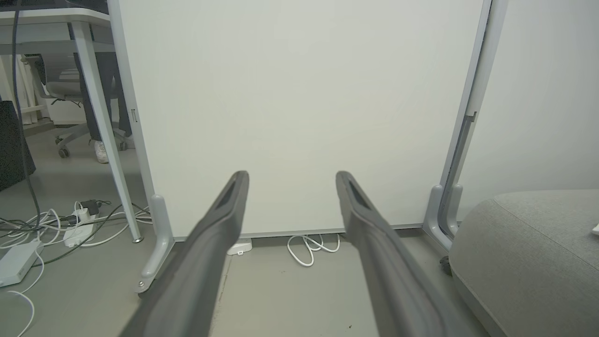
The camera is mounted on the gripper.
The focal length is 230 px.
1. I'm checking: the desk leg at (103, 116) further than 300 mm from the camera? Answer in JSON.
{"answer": true}
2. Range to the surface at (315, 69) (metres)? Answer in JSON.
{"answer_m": 0.642}
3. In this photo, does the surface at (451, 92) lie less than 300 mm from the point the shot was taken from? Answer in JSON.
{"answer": false}
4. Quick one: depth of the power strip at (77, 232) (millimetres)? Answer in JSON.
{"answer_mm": 881}
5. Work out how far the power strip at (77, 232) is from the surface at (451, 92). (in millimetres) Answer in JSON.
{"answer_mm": 1471}
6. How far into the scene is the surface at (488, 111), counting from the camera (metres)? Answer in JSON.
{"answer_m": 0.742}
